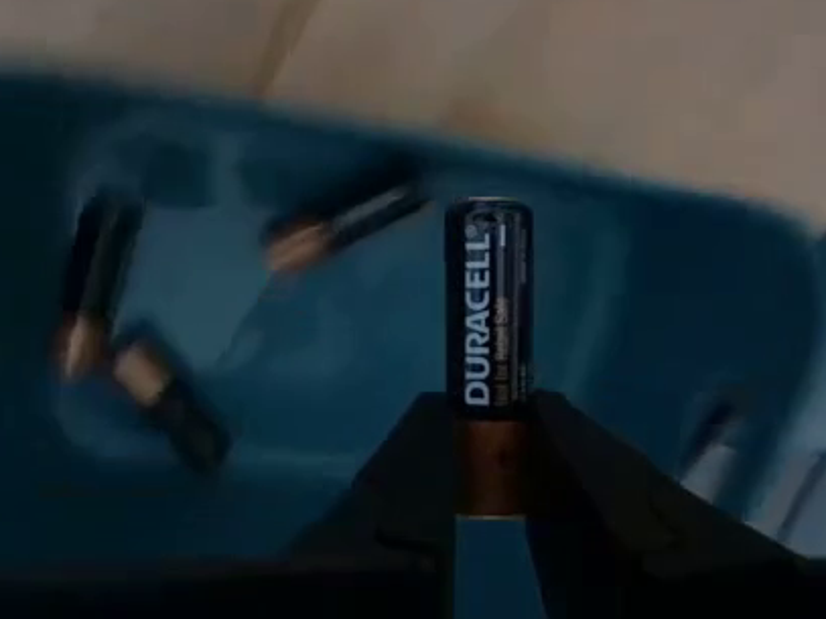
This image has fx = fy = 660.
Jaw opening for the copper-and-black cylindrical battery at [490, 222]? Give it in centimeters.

1.2 cm.

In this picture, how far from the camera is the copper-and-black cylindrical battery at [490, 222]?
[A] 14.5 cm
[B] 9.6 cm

B

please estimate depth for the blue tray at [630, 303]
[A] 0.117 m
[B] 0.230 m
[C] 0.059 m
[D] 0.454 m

B

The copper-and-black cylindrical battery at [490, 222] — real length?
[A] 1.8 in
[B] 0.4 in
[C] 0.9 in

A

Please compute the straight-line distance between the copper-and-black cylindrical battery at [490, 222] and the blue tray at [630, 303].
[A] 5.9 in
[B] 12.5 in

A

